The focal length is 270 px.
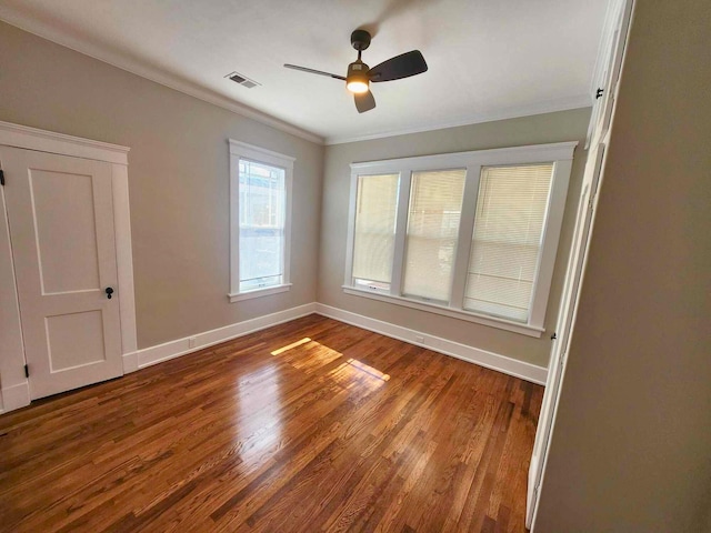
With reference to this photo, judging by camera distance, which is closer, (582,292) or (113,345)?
(582,292)

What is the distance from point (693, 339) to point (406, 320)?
9.56ft

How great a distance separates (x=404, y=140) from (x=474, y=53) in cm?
159

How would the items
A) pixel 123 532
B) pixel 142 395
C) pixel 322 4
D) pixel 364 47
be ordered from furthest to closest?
pixel 142 395 > pixel 364 47 > pixel 322 4 > pixel 123 532

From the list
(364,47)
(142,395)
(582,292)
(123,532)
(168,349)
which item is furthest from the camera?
(168,349)

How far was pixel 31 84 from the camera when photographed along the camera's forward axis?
77.5 inches

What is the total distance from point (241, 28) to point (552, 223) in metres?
3.14

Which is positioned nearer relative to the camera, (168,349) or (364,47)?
(364,47)

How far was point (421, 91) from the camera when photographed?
2.56m

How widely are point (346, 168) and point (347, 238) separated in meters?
1.08

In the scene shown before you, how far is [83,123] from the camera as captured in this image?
2.20 metres

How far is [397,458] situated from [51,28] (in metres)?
3.97

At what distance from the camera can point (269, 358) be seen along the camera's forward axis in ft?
10.1

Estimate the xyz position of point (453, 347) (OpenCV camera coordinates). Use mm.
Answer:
(1234, 1011, 3348)

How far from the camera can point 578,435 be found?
3.52ft

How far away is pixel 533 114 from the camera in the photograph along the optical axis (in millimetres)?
2730

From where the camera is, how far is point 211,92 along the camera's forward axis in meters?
2.85

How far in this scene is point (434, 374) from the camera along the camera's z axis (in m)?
2.91

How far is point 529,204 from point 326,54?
7.89 ft

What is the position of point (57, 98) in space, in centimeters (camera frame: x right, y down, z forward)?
(-232, -131, 207)

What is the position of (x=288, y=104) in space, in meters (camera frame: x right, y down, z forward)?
(-0.77, -1.85, 3.06)

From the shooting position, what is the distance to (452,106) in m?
2.84
